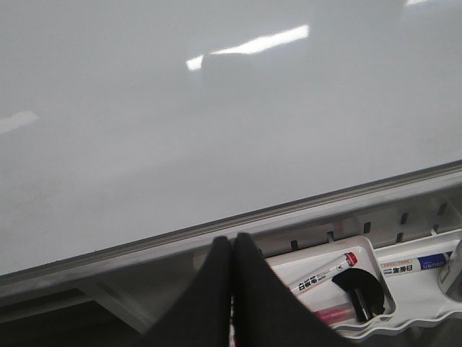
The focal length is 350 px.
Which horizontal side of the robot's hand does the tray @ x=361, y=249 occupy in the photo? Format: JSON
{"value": "right"}
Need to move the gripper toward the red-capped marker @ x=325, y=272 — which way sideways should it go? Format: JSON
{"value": "right"}
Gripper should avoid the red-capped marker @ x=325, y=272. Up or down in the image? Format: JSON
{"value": "up"}
